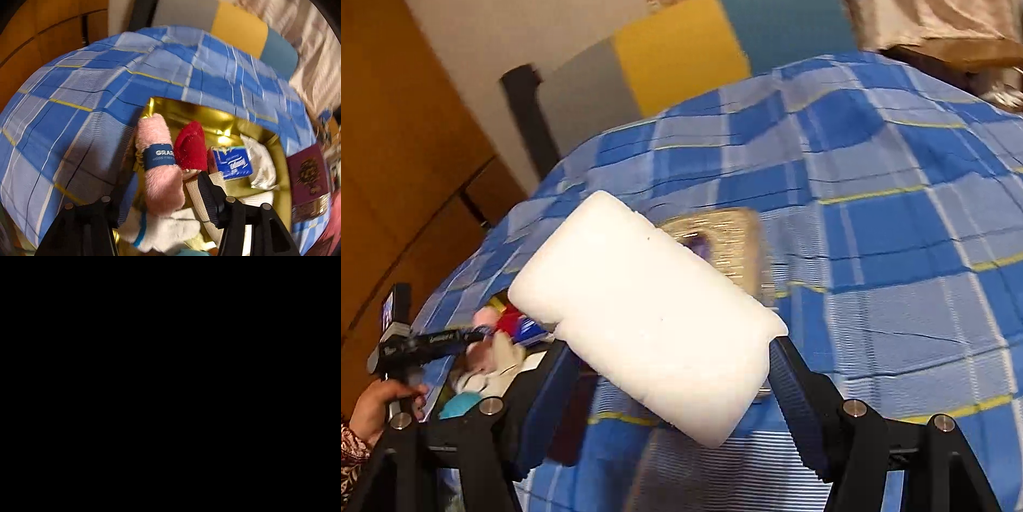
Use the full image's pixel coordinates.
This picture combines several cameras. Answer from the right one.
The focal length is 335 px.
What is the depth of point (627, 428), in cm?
28.2
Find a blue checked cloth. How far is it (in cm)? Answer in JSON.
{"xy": [919, 304], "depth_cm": 25.8}
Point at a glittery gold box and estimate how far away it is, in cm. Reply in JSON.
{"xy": [724, 238], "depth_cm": 29.7}
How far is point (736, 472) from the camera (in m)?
0.220
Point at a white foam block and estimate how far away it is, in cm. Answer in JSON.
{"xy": [647, 310], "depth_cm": 10.5}
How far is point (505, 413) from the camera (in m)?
0.066
